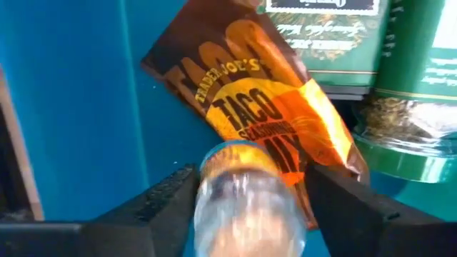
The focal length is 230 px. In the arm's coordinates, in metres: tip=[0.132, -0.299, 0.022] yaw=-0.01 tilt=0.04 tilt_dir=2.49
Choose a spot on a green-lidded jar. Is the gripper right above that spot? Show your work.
Green-lidded jar: pixel (414, 143)
Where the gripper would land: (252, 171)
Gap right in the image ≈ 0.067 m
Gap up in the image ≈ 0.017 m
Image right, in the arm's axes = (cos(yaw), sin(yaw)) = (cos(-0.01), sin(-0.01)) = (1.000, -0.010)
Image up, in the arm's axes = (-sin(yaw), cos(yaw)) = (0.010, 1.000)
Move = gap right · image right + gap up · image up = 0.067 · (1.000, -0.010) + 0.017 · (0.010, 1.000) = (0.067, 0.016) m
Target = tip + move = (0.132, -0.299) + (0.067, 0.016) = (0.199, -0.283) m
Length of the move = √(0.067² + 0.016²) = 0.069 m
Lined up (within 0.02 m)? 0.069 ≥ 0.02, so no
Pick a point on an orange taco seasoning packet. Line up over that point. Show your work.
Orange taco seasoning packet: pixel (243, 107)
Where the gripper would land: (252, 171)
Gap right in the image ≈ -0.005 m
Gap up in the image ≈ 0.029 m
Image right, in the arm's axes = (cos(yaw), sin(yaw)) = (cos(-0.01), sin(-0.01)) = (1.000, -0.010)
Image up, in the arm's axes = (-sin(yaw), cos(yaw)) = (0.010, 1.000)
Move = gap right · image right + gap up · image up = -0.005 · (1.000, -0.010) + 0.029 · (0.010, 1.000) = (-0.005, 0.029) m
Target = tip + move = (0.132, -0.299) + (-0.005, 0.029) = (0.127, -0.270) m
Length of the move = √((-0.005)² + 0.029²) = 0.029 m
Lined up already (within 0.02 m)? 0.029 ≥ 0.02, so no
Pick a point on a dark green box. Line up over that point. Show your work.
Dark green box: pixel (321, 36)
Where the gripper would land: (252, 171)
Gap right in the image ≈ 0.027 m
Gap up in the image ≈ 0.059 m
Image right, in the arm's axes = (cos(yaw), sin(yaw)) = (cos(-0.01), sin(-0.01)) = (1.000, -0.010)
Image up, in the arm's axes = (-sin(yaw), cos(yaw)) = (0.010, 1.000)
Move = gap right · image right + gap up · image up = 0.027 · (1.000, -0.010) + 0.059 · (0.010, 1.000) = (0.028, 0.059) m
Target = tip + move = (0.132, -0.299) + (0.028, 0.059) = (0.160, -0.240) m
Length of the move = √(0.028² + 0.059²) = 0.065 m
Lined up already (within 0.02 m)? 0.065 ≥ 0.02, so no
